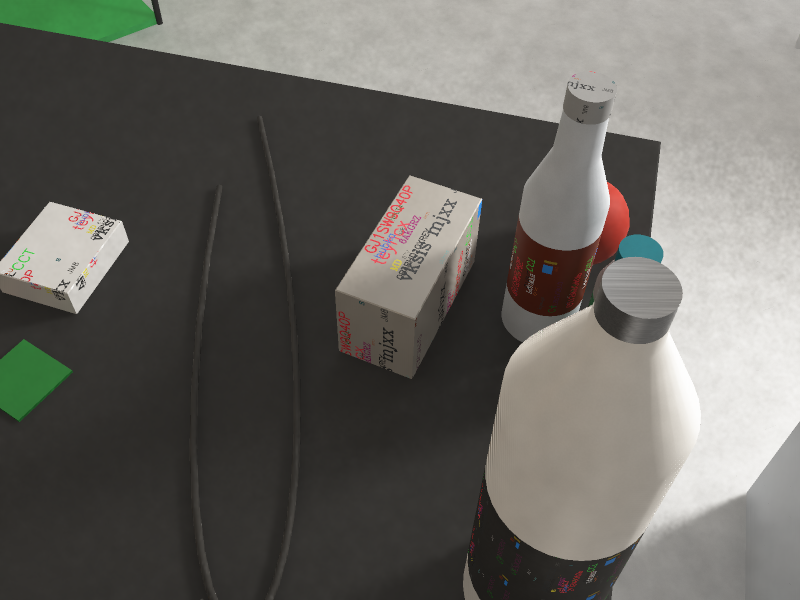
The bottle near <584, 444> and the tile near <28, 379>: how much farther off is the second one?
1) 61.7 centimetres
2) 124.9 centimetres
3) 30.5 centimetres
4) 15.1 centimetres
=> 3
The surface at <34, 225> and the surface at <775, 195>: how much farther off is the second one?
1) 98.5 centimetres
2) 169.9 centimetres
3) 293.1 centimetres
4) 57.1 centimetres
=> 1
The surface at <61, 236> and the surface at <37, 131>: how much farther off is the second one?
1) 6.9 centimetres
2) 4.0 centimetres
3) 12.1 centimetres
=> 3
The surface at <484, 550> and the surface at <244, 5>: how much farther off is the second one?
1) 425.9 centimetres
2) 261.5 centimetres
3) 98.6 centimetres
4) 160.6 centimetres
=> 4
